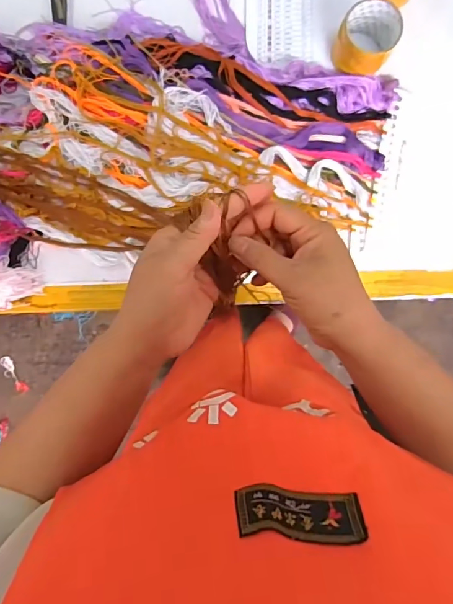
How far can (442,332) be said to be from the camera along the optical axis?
4.483 ft

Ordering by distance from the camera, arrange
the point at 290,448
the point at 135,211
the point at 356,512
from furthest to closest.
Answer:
the point at 135,211
the point at 290,448
the point at 356,512

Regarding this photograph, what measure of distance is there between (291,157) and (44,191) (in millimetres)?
374

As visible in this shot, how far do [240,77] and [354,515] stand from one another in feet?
1.943

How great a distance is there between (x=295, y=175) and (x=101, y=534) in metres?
0.545

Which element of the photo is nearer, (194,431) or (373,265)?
(194,431)

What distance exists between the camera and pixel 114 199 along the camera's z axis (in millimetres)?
626

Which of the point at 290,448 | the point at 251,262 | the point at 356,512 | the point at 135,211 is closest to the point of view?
the point at 356,512

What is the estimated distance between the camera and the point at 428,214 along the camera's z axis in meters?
0.688

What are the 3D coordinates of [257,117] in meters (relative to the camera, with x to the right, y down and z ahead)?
(0.045, -0.277, 0.626)

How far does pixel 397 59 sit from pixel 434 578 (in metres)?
0.712

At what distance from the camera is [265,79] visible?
24.75 inches

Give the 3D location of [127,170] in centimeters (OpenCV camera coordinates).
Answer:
(-14.9, -19.9, 62.5)

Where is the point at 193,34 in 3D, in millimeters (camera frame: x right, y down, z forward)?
(-54, -434, 661)

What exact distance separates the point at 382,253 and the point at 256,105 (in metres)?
0.298

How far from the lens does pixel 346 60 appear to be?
632 millimetres

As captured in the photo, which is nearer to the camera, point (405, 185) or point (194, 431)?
point (194, 431)

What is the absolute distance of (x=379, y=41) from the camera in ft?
2.152

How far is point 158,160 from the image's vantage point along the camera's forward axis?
0.621 m

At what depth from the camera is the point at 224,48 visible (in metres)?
0.650

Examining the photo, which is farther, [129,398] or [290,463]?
[129,398]

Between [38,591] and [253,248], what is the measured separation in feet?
0.790

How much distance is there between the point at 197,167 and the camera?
0.611 m
